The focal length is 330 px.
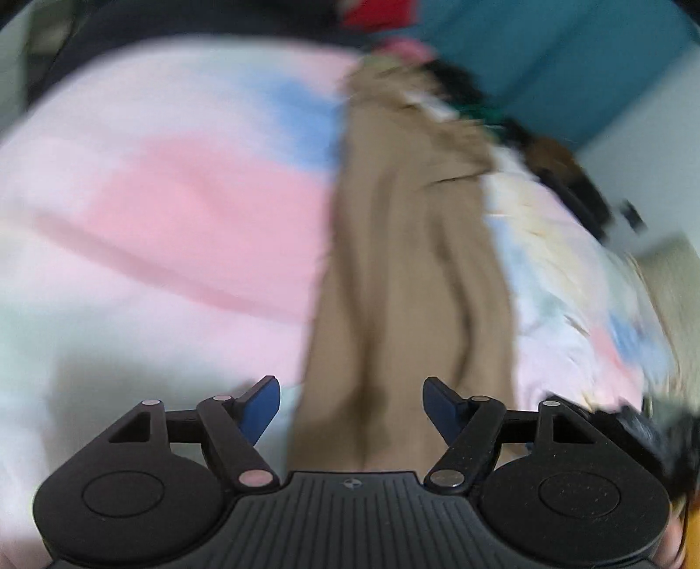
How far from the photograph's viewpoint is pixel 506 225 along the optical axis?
19.62 inches

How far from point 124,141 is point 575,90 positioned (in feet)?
7.426

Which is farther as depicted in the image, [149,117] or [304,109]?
[304,109]

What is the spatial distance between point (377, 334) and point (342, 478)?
17.3 centimetres

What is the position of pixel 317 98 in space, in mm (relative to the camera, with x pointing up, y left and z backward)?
(259, 43, -351)

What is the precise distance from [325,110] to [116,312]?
32.8 cm

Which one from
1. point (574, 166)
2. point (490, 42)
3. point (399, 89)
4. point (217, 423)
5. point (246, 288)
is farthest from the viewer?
point (574, 166)

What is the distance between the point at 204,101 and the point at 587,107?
2.299 meters

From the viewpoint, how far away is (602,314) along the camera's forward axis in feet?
2.094

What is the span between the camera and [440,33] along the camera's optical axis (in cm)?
115.1

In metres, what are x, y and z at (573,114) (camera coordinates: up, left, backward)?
(1.230, -1.441, -1.471)

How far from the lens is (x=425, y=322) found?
0.261 metres

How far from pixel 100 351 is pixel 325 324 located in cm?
14.1

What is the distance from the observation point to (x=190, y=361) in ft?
0.516

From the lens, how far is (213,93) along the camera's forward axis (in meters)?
0.255

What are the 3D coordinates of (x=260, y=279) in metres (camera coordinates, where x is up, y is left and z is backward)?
(0.015, 0.059, -0.203)

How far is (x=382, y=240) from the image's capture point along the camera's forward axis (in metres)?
0.270

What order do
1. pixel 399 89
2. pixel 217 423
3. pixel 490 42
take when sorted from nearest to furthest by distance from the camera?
pixel 217 423 < pixel 399 89 < pixel 490 42

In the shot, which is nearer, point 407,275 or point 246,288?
point 246,288

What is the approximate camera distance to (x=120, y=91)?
19.6 centimetres

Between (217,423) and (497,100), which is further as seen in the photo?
(497,100)

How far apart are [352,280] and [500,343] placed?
0.585ft

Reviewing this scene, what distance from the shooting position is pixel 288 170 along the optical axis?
263 mm
